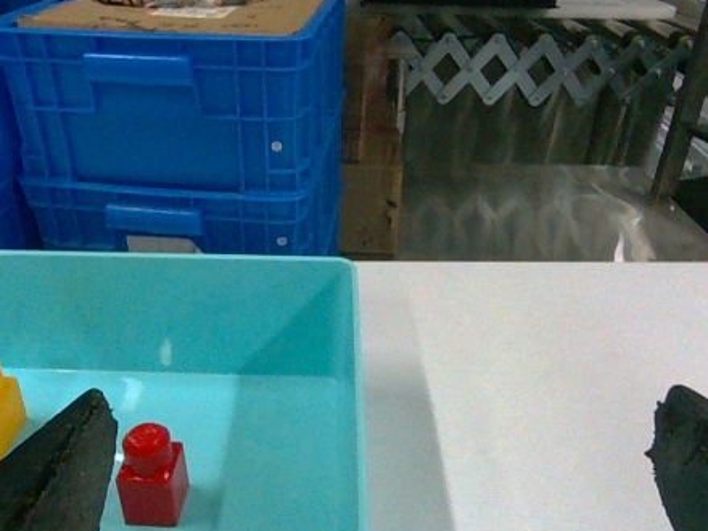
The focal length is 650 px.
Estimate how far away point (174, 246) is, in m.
0.703
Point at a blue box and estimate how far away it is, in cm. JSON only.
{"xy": [279, 380], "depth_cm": 48.0}
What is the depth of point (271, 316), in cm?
46.3
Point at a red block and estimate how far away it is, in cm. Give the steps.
Pixel: (152, 477)
Edge pixels: (152, 423), (152, 525)
Span in the image = 525 - 423 = 102 px
True span ≈ 6.0 cm
Depth = focal length × true span / span in the image = 650 × 6.0 / 102 = 38.2 cm
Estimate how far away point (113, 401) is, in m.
0.459
